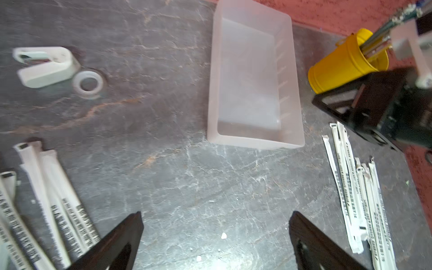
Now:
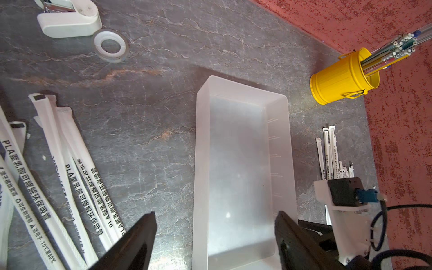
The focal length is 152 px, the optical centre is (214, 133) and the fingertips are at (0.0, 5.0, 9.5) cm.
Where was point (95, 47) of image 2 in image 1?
[74, 88]
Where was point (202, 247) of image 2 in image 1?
out of view
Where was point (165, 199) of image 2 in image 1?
[154, 227]
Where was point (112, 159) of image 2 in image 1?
[97, 193]
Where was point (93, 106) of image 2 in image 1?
[76, 144]
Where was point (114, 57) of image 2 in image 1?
[92, 94]
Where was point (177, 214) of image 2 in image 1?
[167, 241]
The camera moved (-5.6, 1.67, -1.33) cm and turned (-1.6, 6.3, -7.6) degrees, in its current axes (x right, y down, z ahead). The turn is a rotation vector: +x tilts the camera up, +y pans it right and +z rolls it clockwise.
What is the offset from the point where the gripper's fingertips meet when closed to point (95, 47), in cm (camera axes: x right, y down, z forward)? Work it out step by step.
In image 1: (74, 88)
Lens distortion: small
Without the rotation = (74, 88) rotated by (1.6, -6.3, 7.6) degrees = (46, 56)
Disparity in x = 46 - 95 = -49 px
Pixels from centre = 46 - 214 = -168 px
Depth = (focal length * move right - pixels from centre * move ahead) / disparity = (152 * (-5.6) - (-168) * (-1.33)) / (-49) = (-851.2 - 223.44) / (-49) = -1074.64 / (-49) = 21.9 cm
Right of the camera ~ -17.2 cm
Down from the camera ~ -11.8 cm
Offset = (right, down, depth) - fingertips = (-17.2, -11.8, 21.9) - (0.0, 5.0, 9.5) = (-17.2, -16.8, 12.4) cm
Would closing now pinch that exact spot? no
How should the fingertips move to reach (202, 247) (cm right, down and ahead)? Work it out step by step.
In image 1: out of view, so can't triangulate
Estimated depth ~ 20.1 cm
Right of the camera ~ -1.6 cm
Down from the camera ~ 14.1 cm
Offset = (right, down, depth) - fingertips = (-1.6, 14.1, 20.1) - (0.0, 5.0, 9.5) = (-1.6, 9.1, 10.6) cm
Would closing now pinch that exact spot? no
